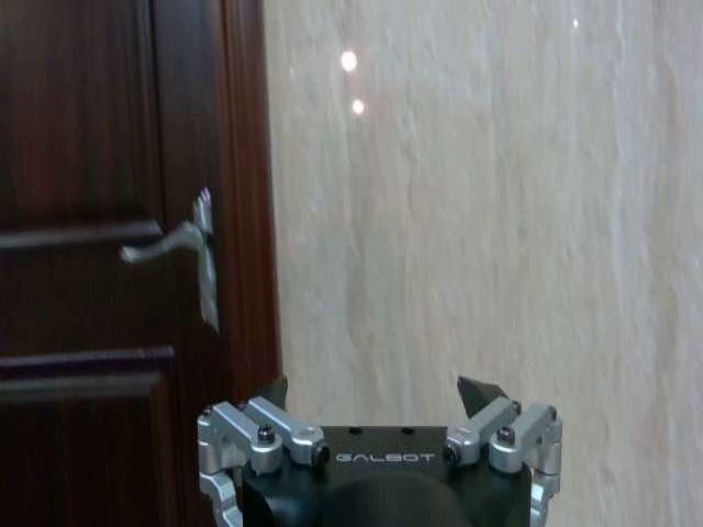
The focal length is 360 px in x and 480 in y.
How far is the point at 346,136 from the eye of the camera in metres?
0.398

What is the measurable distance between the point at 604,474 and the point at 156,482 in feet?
1.955

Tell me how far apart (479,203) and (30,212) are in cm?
63.0

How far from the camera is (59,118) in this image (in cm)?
51.8

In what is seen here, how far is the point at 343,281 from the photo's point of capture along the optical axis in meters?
0.406

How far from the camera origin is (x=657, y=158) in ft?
1.239

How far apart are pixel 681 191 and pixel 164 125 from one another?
0.635 metres

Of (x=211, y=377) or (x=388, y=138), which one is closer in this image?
(x=388, y=138)

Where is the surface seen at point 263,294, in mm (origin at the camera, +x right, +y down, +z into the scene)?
(-99, 21, 386)

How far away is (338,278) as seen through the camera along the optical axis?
40.6cm

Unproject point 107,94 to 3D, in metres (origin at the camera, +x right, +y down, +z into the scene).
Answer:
(-0.355, -0.187, 0.511)

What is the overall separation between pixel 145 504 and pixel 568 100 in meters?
0.696

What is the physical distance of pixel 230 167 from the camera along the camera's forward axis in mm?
389

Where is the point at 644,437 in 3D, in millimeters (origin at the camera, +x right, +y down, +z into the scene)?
(318, 139, 391)

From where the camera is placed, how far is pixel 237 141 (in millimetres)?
385

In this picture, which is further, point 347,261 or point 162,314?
point 162,314

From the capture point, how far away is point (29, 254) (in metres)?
0.527

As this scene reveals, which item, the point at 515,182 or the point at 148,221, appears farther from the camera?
the point at 148,221

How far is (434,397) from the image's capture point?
0.406 m

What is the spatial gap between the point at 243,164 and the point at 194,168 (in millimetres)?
162

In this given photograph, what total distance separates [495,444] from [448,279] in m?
0.269
